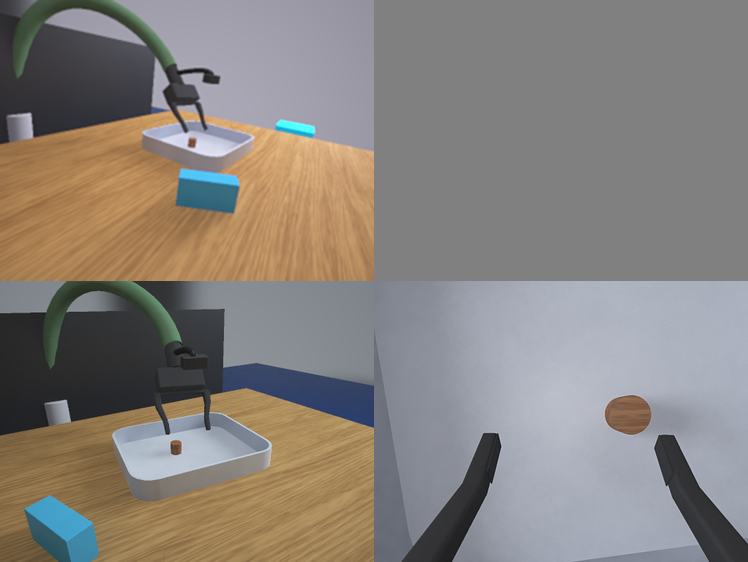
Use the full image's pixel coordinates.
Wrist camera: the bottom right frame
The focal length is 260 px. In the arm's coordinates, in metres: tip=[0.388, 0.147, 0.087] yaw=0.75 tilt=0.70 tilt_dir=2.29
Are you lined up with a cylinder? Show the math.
Cylinder: pixel (628, 414)
Going straight down, the gripper lands at: (573, 433)
Gap right in the picture ~ 0.031 m
Gap up in the picture ~ 0.014 m
Picture right, in the arm's axes = (cos(yaw), sin(yaw)) = (cos(0.75), sin(0.75)) = (0.732, 0.682)
Picture up, in the arm's axes = (-sin(yaw), cos(yaw)) = (-0.682, 0.732)
Move = gap right * picture right + gap up * picture up = 0.031 * (0.732, 0.682) + 0.014 * (-0.682, 0.732) = (0.013, 0.031) m
New position = tip + move = (0.388, 0.147) + (0.013, 0.031) = (0.401, 0.178) m
Length of the move = sqrt(0.013**2 + 0.031**2) = 0.034 m
Lined up (within 0.02 m)? 0.034 >= 0.02, so no
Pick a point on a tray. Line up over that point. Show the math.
Tray: pixel (554, 413)
Going straight down, the gripper lands at: (573, 433)
Gap right in the picture ~ -0.013 m
Gap up in the picture ~ 0.014 m
Picture right, in the arm's axes = (cos(yaw), sin(yaw)) = (cos(0.75), sin(0.75)) = (0.732, 0.682)
Picture up, in the arm's axes = (-sin(yaw), cos(yaw)) = (-0.682, 0.732)
Move = gap right * picture right + gap up * picture up = -0.013 * (0.732, 0.682) + 0.014 * (-0.682, 0.732) = (-0.019, 0.001) m
New position = tip + move = (0.388, 0.147) + (-0.019, 0.001) = (0.369, 0.148) m
Length of the move = sqrt((-0.019)**2 + 0.001**2) = 0.019 m
Lined up already (within 0.02 m)? 0.019 < 0.02, so yes
